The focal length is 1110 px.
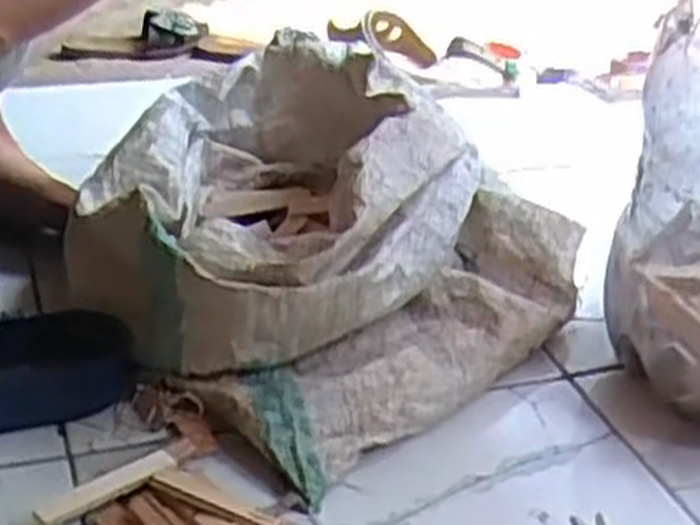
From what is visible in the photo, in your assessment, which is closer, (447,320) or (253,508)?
(253,508)

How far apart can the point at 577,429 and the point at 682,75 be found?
0.275 meters

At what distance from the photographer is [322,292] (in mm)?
774

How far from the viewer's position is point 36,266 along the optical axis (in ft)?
3.376

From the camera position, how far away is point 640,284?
2.775 feet

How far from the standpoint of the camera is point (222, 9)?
6.821ft

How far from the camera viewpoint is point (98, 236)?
0.807m

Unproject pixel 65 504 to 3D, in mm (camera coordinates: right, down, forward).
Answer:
(-182, 154, 712)

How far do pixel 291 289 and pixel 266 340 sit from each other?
54 millimetres

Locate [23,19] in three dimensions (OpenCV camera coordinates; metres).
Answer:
(-0.301, -0.224, 1.024)

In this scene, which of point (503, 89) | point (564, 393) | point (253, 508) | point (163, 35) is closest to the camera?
point (253, 508)

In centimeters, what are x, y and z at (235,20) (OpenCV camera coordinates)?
(-21.7, -45.5, 208.8)

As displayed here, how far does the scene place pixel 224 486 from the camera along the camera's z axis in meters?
0.749

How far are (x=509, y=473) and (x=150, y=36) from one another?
1.246 meters

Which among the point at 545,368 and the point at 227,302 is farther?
the point at 545,368

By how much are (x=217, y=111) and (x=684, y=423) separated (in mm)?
525

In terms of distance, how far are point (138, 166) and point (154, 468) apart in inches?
10.89

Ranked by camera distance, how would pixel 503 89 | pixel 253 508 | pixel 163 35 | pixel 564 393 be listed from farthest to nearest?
pixel 163 35, pixel 503 89, pixel 564 393, pixel 253 508

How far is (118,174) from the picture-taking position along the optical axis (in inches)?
36.07

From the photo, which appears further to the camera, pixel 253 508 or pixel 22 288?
pixel 22 288

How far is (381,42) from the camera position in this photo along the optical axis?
179.0cm

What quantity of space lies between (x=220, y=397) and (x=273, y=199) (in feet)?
1.011

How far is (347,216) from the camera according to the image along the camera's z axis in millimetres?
770
